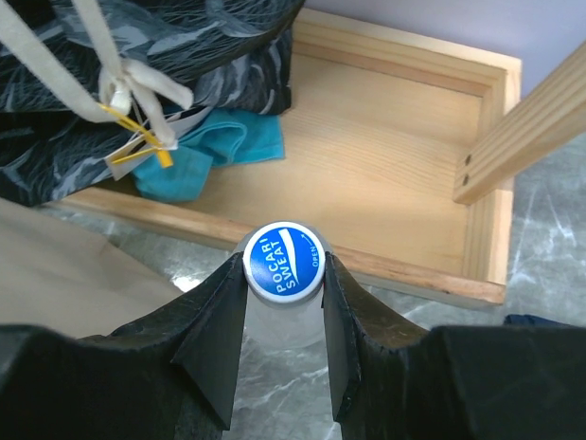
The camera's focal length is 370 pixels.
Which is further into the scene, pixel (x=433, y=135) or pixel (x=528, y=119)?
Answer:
pixel (x=433, y=135)
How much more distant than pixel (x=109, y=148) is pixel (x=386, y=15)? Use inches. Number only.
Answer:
2.0
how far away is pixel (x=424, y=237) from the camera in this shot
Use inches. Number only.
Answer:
13.7
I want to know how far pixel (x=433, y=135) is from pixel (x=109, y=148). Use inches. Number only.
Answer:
11.9
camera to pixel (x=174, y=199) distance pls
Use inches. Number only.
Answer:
13.1
